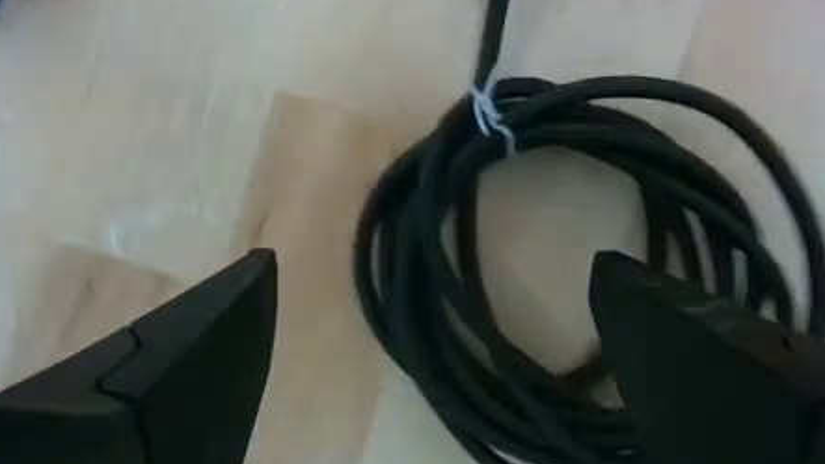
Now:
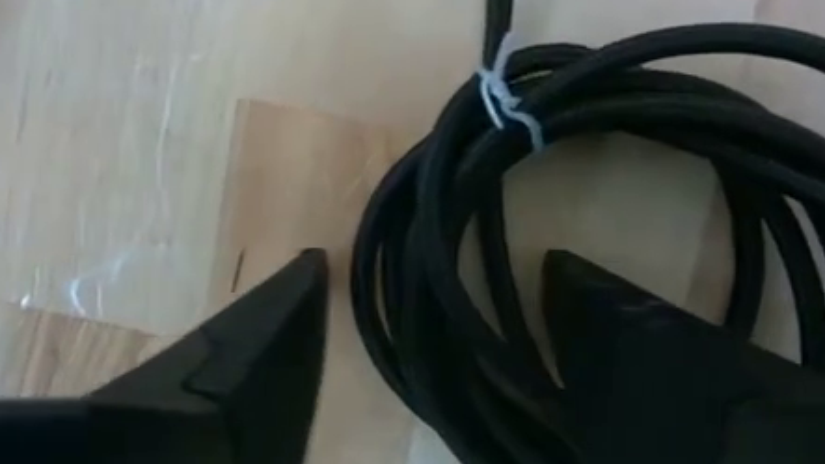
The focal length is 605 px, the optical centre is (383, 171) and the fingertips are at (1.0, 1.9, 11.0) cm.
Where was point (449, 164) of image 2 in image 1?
[445, 159]
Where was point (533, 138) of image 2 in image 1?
[508, 147]
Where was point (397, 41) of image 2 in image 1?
[408, 61]
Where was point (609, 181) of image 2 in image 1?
[561, 187]
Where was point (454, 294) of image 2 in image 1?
[436, 257]
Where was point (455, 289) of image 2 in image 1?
[437, 253]
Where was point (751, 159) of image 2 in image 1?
[664, 179]
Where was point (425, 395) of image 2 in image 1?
[403, 341]
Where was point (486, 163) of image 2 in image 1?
[471, 161]
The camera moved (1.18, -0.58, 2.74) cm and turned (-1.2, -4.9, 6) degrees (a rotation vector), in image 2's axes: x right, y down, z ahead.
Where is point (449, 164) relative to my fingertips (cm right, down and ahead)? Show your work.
In image 1: (445, 159)
Lens distortion: small
With the camera's turn undone = (445, 159) rotated by (1.2, 4.9, -6) degrees = (496, 137)
Disparity in x = 496 - 449 = 47 px
Pixels from centre = 496 - 383 = 113 px
Depth = (focal length * move right - pixels from centre * move ahead) / disparity = (605 * 1.18 - 113 * 2.74) / 47 = (713.9 - 309.62) / 47 = 404.28 / 47 = 8.6 cm
Right of the camera = (x - centre x) * depth / focal length = (449 - 383) * 8.6 / 605 = 0.9 cm
Down from the camera = (y - centre y) * depth / focal length = (164 - 171) * 8.6 / 605 = -0.1 cm
From the fingertips = (right, down, depth) - fingertips = (0.9, -0.1, 8.6) - (1.0, 1.9, 11.0) = (-0.1, -2.0, -2.4) cm
Between the fingers? no
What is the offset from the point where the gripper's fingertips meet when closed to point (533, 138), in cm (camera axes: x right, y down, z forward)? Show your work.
In image 1: (508, 147)
Lens distortion: small
With the camera's turn undone = (508, 147) rotated by (1.2, 4.9, -6) degrees = (559, 118)
Disparity in x = 559 - 533 = 26 px
Pixels from centre = 559 - 383 = 176 px
Depth = (focal length * move right - pixels from centre * move ahead) / disparity = (605 * 1.18 - 176 * 2.74) / 26 = (713.9 - 482.24) / 26 = 231.66 / 26 = 8.9 cm
Right of the camera = (x - centre x) * depth / focal length = (533 - 383) * 8.9 / 605 = 2.2 cm
Down from the camera = (y - centre y) * depth / focal length = (138 - 171) * 8.9 / 605 = -0.5 cm
From the fingertips = (right, down, depth) - fingertips = (2.2, -0.5, 8.9) - (1.0, 1.9, 11.0) = (1.2, -2.4, -2.1) cm
Between the fingers? no
